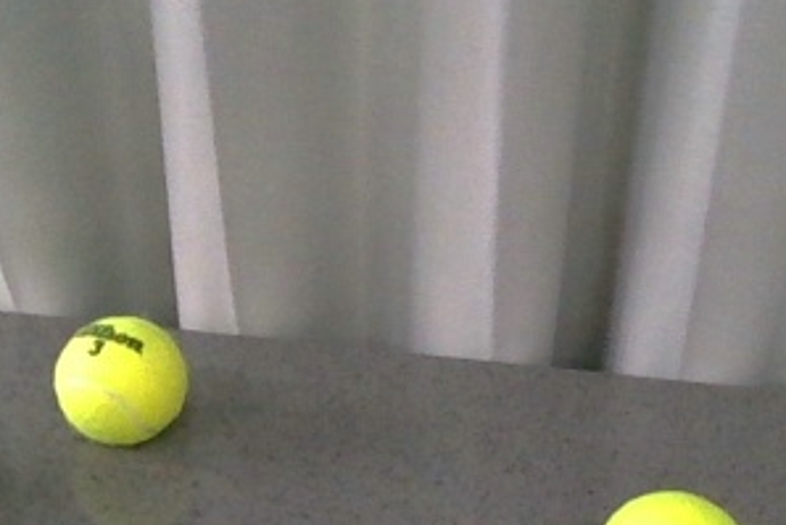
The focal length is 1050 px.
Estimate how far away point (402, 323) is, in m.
0.698
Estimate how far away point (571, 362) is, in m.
0.694
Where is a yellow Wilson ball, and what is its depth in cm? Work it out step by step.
Position in the image: (125, 378)
Endpoints: (54, 381), (185, 381)
Span in the image = 185 - 54 = 131 px
Actual span ≈ 6.9 cm
Depth = focal length × actual span / span in the image = 1050 × 6.9 / 131 = 55.3 cm
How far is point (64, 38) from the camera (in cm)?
62.8
